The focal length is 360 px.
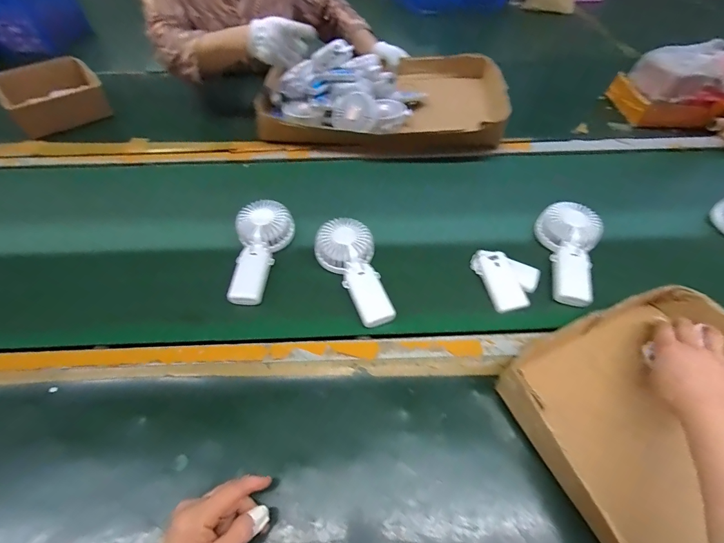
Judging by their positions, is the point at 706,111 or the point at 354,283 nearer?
the point at 354,283

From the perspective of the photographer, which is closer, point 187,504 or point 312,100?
point 187,504

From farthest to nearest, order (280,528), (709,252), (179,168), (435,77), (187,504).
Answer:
(435,77) > (179,168) > (709,252) > (280,528) > (187,504)

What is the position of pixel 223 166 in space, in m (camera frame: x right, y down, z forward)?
(-0.290, -0.220, 0.744)

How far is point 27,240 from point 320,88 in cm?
80.5

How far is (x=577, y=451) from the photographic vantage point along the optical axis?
0.433 m

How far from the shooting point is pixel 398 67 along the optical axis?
925 millimetres

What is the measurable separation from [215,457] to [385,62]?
0.933 meters

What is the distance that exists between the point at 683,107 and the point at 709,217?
29.6 centimetres

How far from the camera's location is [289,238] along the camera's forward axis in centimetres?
58.1

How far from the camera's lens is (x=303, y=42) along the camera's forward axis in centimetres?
71.9

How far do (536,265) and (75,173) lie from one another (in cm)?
94.5

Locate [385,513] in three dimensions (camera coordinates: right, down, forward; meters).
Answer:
(0.024, 0.245, 0.365)

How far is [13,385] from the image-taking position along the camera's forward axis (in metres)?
0.432

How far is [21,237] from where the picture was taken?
857 millimetres

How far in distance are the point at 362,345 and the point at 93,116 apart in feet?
2.934

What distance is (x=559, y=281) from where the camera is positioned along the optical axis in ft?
1.723

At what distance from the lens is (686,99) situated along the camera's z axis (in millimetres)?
788

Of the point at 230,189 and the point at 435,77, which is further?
the point at 435,77

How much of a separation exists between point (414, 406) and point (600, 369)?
9.60 inches

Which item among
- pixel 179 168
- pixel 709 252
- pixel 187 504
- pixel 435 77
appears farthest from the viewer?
pixel 435 77

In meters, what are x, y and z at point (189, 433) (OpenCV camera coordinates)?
(-0.194, 0.181, 0.400)

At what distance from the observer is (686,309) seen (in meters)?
0.468
